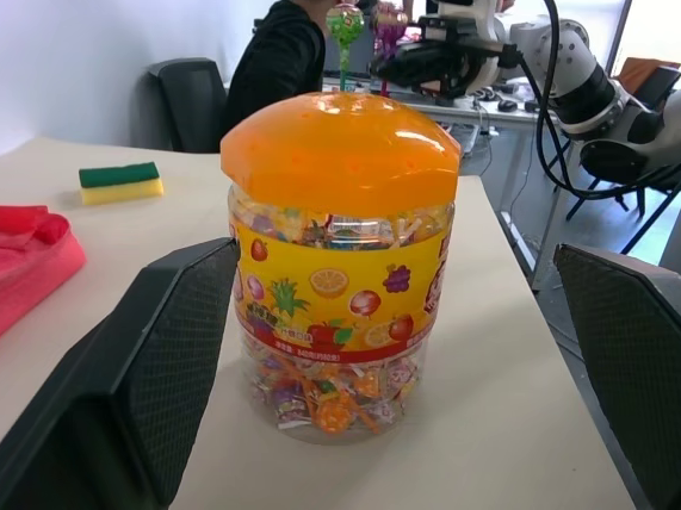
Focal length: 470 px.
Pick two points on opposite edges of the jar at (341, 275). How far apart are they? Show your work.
Real size ≈ 21.2 cm
Edge pixels: (341, 93), (341, 436)
Size in the image = 436 - 93 = 343 px
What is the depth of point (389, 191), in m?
0.22
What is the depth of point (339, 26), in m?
0.31
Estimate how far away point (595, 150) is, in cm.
45.8
